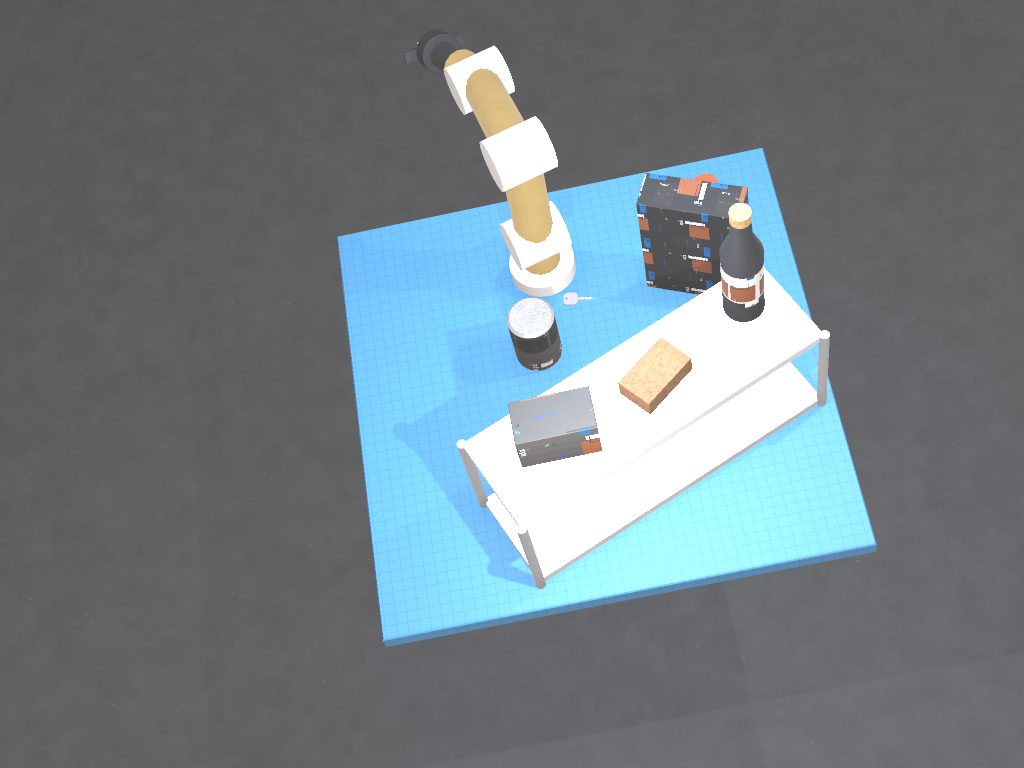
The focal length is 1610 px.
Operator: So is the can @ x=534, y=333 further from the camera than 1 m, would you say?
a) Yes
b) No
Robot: a)
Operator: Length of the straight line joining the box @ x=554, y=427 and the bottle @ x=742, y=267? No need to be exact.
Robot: 0.3 m.
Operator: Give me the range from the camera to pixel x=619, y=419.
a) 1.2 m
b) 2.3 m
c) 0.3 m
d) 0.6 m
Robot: b)
